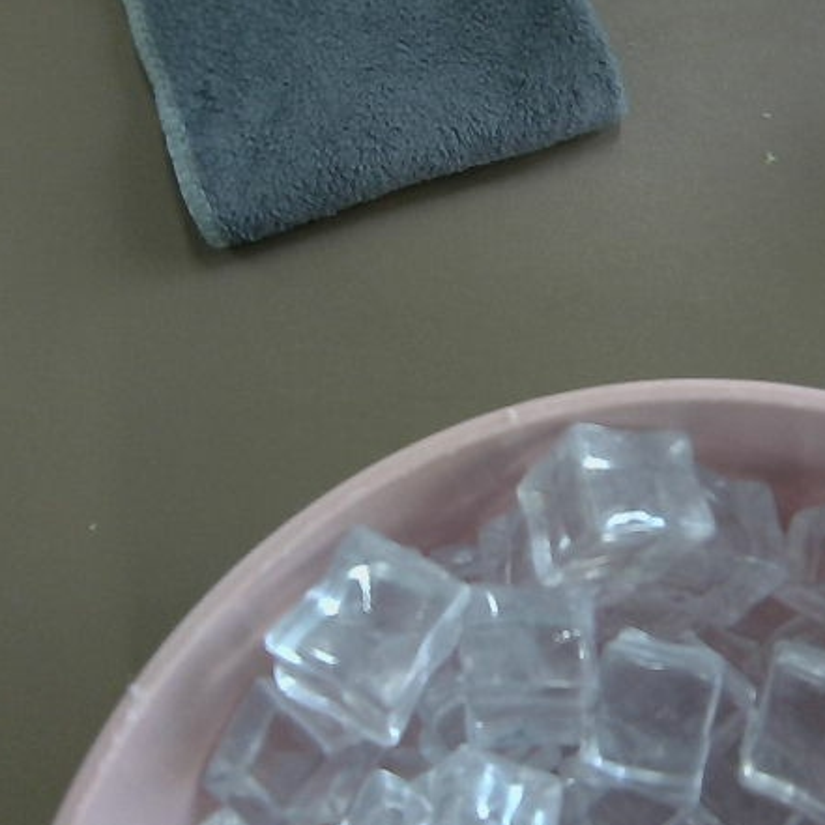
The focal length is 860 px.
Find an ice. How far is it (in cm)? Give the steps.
Location: (360, 646)
Opposite edges: (305, 594), (431, 671)
Size in pixels = sqrt((431 - 305)**2 + (671 - 594)**2) = 148 px
True size ~ 2.6 cm
Depth = focal length * true size / size in pixels = 860 * 2.6 / 148 = 15.1 cm
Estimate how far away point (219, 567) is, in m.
0.229
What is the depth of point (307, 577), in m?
0.141
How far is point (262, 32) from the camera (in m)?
0.248
